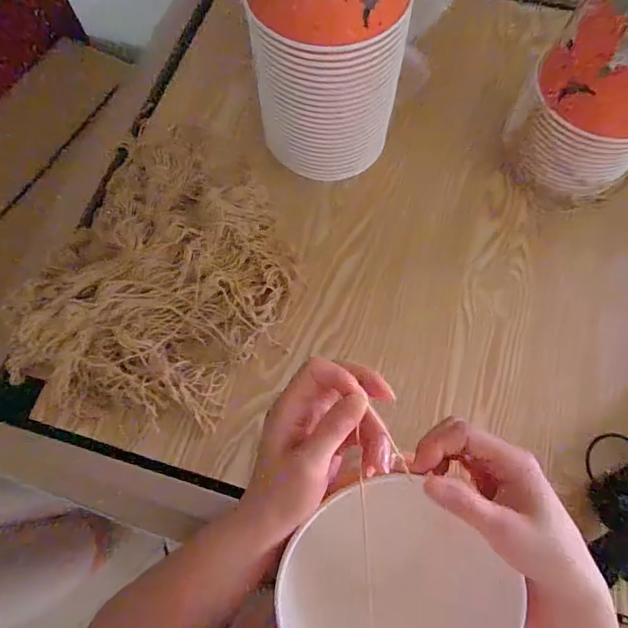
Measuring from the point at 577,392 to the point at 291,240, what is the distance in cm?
37.2

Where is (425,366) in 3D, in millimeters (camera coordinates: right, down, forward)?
(126, 59, 505)

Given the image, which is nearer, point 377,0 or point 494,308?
point 377,0

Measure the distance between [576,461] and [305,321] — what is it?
32.2 cm

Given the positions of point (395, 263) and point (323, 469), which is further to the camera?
point (395, 263)

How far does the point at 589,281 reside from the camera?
1.799 feet

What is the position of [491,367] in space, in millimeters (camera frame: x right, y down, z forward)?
(200, 61, 504)

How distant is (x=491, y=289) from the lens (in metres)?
0.537

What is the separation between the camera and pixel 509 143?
58.0 cm

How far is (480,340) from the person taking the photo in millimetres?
513

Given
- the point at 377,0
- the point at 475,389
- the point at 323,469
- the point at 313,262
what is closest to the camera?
the point at 323,469

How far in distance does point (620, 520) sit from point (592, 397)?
12.8 centimetres

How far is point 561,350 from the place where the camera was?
0.513 metres

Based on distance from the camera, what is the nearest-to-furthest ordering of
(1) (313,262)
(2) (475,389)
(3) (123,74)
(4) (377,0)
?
1. (4) (377,0)
2. (2) (475,389)
3. (1) (313,262)
4. (3) (123,74)

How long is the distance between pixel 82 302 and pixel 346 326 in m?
0.285

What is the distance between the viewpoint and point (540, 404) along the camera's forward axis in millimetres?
489

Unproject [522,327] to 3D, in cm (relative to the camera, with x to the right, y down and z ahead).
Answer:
(24.4, 1.5, 52.2)

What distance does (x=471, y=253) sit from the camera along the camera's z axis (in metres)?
0.555

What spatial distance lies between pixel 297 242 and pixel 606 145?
0.366 m

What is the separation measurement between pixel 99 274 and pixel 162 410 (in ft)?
0.525

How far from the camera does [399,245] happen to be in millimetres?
566

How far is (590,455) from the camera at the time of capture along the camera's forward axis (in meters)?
0.462
